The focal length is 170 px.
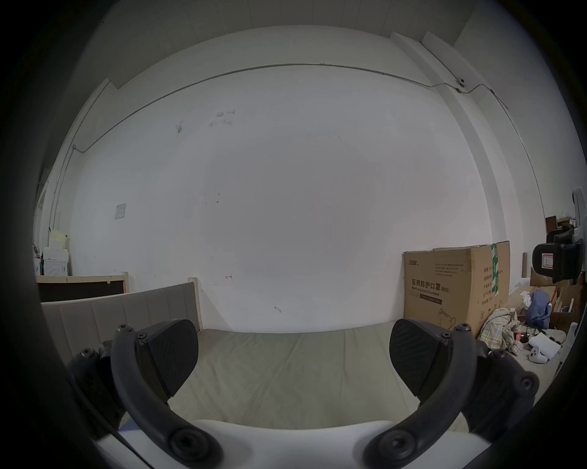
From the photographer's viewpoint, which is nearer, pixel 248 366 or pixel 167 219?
pixel 248 366

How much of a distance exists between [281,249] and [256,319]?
19.07 inches

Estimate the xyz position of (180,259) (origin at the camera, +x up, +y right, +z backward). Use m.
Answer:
(-0.154, -0.720, -0.954)

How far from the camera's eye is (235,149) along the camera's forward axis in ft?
3.541

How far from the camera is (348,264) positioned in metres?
0.998

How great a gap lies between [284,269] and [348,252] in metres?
0.400

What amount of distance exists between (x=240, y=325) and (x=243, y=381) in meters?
0.510

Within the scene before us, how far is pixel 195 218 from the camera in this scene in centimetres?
99.7

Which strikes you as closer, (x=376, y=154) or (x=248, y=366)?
(x=248, y=366)

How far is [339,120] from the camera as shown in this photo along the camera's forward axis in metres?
1.015

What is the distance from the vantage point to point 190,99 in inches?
40.39

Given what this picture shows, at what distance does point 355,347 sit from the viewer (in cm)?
78.1

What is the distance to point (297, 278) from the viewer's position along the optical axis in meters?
1.026

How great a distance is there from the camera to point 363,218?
98.6 centimetres

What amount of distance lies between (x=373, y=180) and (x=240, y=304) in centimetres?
113.8

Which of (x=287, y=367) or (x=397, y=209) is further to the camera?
(x=397, y=209)

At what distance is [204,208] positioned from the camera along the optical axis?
3.330ft

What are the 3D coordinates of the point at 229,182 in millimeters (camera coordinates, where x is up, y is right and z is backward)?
(349, -420, -1058)

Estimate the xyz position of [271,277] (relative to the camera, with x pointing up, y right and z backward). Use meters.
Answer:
(-0.257, -0.138, -1.041)

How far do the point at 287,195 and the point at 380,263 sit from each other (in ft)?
2.323

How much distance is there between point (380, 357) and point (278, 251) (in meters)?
0.820
